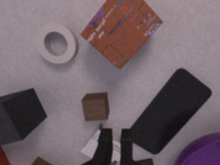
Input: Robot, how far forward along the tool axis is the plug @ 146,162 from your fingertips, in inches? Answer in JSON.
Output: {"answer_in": 5.6}
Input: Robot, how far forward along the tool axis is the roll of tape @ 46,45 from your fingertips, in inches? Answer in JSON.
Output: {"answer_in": 5.1}
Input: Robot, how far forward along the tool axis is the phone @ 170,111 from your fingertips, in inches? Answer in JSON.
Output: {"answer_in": 5.6}
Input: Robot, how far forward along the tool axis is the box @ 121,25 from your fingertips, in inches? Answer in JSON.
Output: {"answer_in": 3.4}
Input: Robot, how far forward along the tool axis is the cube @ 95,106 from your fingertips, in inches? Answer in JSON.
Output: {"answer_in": 4.4}
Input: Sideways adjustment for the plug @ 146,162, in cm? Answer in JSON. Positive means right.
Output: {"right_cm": 4.1}
